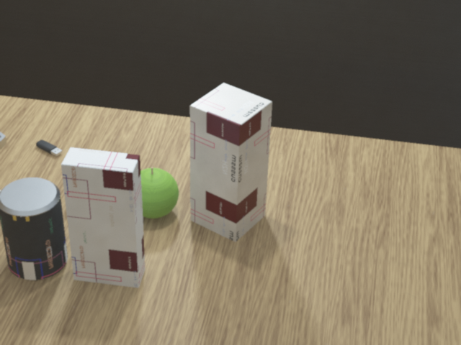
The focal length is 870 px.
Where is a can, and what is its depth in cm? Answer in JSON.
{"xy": [33, 228], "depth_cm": 101.8}
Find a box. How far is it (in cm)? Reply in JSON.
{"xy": [229, 160], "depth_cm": 107.0}
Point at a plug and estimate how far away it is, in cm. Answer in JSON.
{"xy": [48, 147], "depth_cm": 128.8}
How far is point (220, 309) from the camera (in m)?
1.038
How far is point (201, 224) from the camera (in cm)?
116.2
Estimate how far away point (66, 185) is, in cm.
98.5
